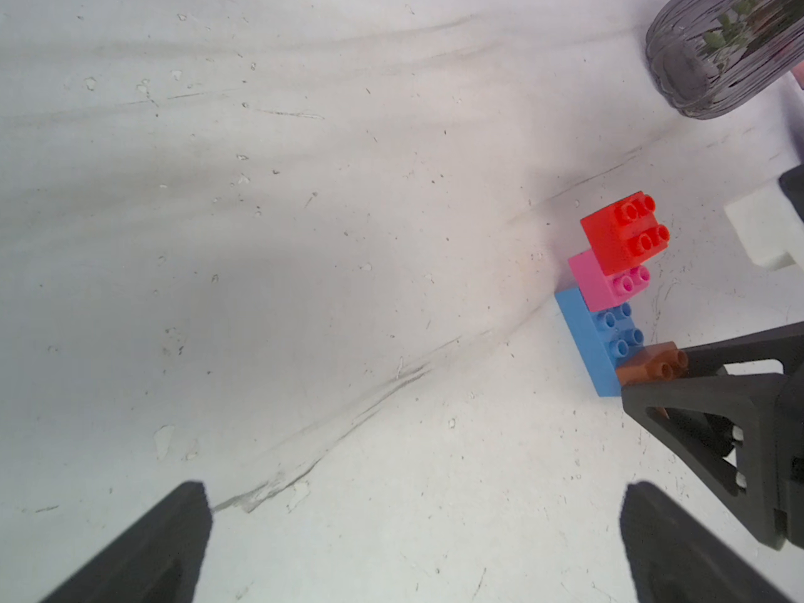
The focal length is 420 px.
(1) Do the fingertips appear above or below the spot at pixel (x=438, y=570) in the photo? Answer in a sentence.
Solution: In the photo, the fingertips are above the spot at pixel (x=438, y=570).
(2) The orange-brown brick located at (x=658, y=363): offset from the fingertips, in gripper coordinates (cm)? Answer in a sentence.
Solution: Measured from the fingertips in the end effector's frame, the orange-brown brick located at (x=658, y=363) lies 12.9 cm to the right, 5.8 cm down and 11.9 cm forward.
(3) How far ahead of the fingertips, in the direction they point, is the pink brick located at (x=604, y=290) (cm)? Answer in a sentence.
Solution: Ignoring sideways offset, the pink brick located at (x=604, y=290) is ahead of the fingertips along the gripper's pointing direction by 13.4 cm.
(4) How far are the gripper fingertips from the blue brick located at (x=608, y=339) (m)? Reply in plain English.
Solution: Straight-line range from the fingertips to the blue brick located at (x=608, y=339): 0.181 m.
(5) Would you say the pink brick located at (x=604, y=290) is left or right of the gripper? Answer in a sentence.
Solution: With the gripper as reference, the pink brick located at (x=604, y=290) sits to the right.
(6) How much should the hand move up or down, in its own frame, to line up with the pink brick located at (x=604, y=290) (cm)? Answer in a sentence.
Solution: The gripper's vertical error to the pink brick located at (x=604, y=290), expressed in its own frame, is 2.4 cm down.
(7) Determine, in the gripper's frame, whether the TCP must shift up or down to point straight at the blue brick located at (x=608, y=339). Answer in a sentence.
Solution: For pointing at the blue brick located at (x=608, y=339), the required vertical shift in the end effector's frame is down.
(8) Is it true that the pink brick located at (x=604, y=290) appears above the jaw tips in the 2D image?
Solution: Yes.
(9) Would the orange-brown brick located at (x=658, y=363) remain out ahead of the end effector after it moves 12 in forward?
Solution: no
